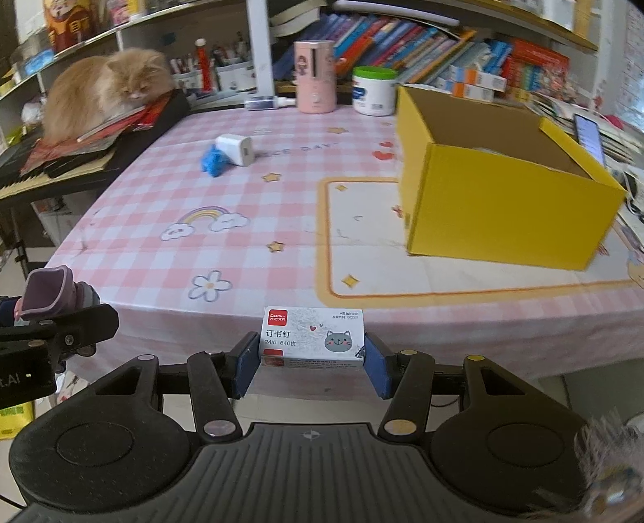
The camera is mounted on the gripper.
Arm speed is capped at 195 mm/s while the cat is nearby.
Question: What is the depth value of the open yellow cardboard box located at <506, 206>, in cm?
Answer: 23.7 cm

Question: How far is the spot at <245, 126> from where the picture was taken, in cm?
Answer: 56.5 cm

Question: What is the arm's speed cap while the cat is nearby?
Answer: 195 mm/s

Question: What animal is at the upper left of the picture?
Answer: A fluffy orange cat

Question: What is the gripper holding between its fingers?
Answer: A small white box with a cartoon cat face

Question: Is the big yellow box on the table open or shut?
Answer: The big yellow box is open.

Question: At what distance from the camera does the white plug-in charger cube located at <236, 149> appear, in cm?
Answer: 40.9 cm

